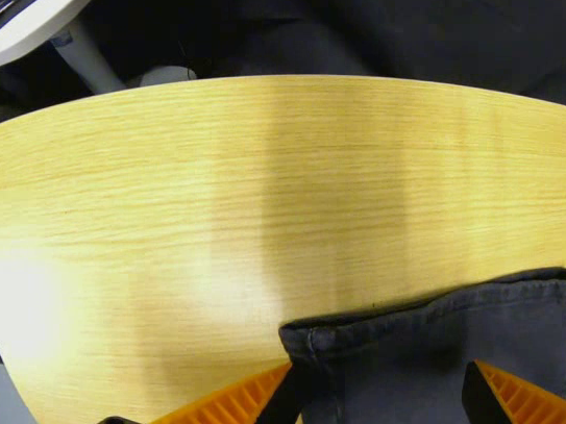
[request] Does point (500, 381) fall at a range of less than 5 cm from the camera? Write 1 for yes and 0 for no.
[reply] 0
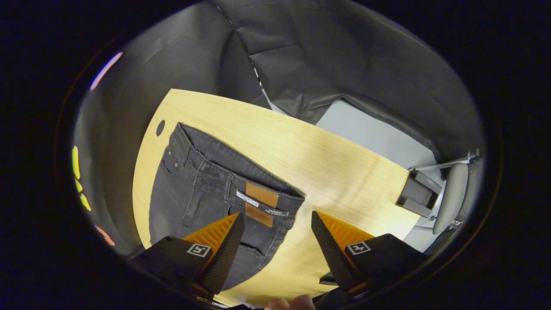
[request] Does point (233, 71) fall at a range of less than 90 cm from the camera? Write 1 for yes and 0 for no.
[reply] 1
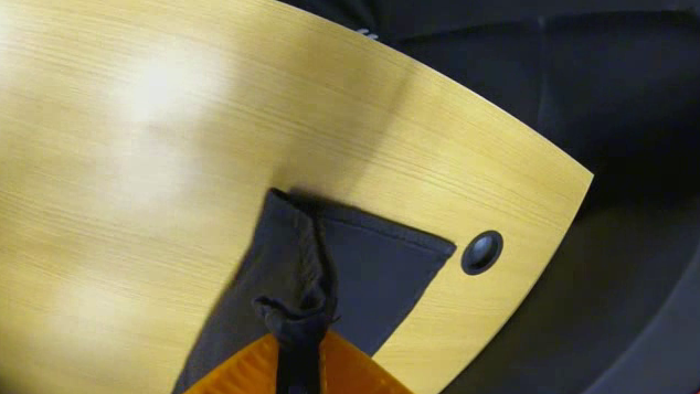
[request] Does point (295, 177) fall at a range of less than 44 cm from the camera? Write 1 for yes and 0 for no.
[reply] 1
